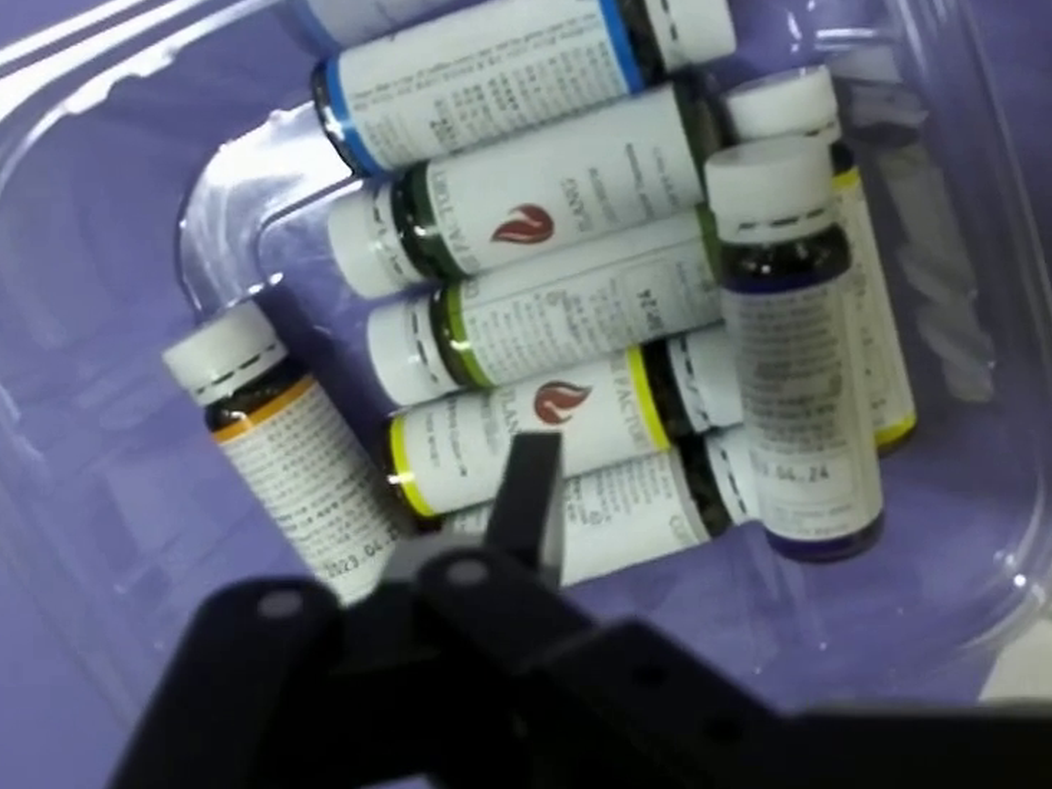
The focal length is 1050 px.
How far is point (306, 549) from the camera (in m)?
0.228
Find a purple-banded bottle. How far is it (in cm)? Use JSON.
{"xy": [801, 383], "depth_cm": 18.8}
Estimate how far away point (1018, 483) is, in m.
0.245
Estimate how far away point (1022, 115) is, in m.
0.218
